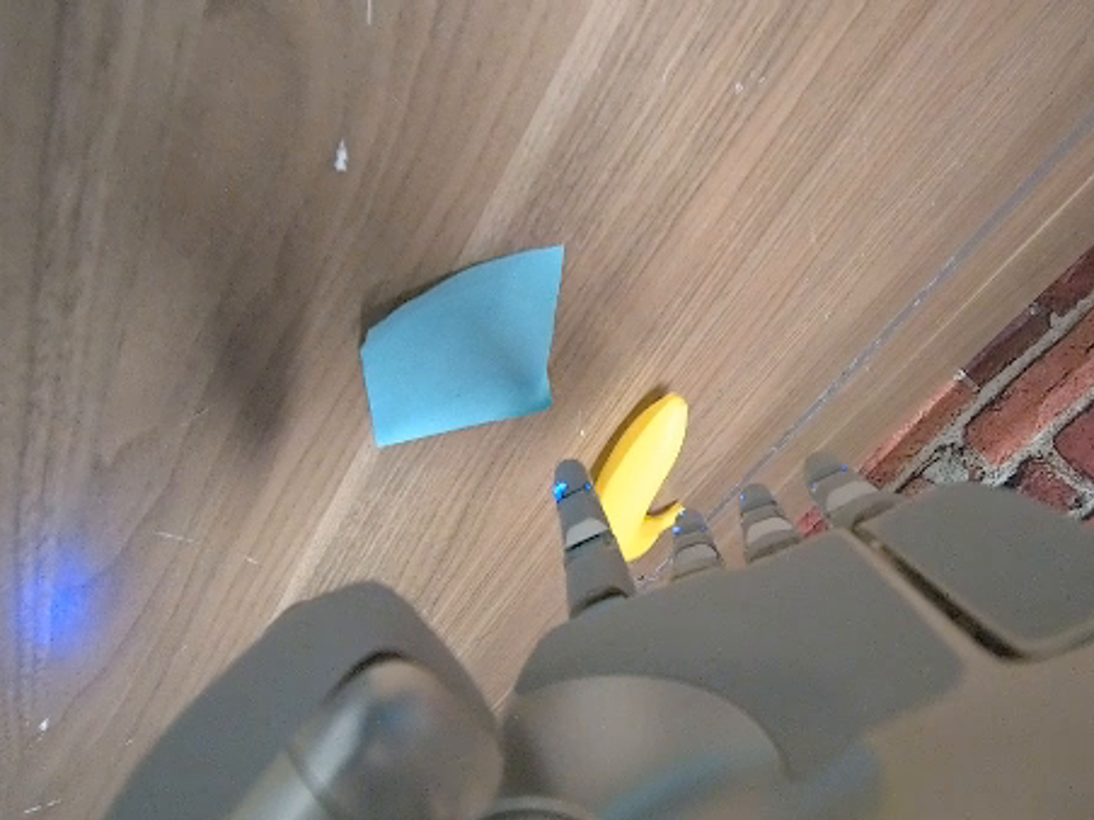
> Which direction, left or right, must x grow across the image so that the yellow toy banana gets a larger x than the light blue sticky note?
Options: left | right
right
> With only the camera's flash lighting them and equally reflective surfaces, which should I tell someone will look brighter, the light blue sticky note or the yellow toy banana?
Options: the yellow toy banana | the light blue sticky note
the light blue sticky note
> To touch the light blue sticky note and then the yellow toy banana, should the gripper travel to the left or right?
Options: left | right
right
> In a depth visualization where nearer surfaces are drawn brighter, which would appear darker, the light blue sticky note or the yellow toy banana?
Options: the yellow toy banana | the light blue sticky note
the yellow toy banana
